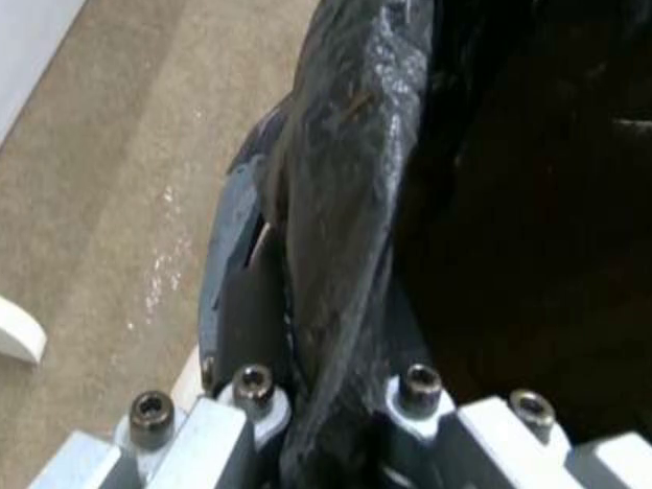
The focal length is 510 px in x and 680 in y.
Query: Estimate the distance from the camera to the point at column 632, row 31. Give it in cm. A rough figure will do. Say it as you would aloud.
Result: Eighteen centimetres.
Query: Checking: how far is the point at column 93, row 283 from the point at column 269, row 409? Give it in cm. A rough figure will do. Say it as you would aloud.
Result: Fifty-four centimetres.
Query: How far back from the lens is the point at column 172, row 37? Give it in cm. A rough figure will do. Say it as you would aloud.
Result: Eighty-one centimetres.
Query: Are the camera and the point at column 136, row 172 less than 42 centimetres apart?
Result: No.
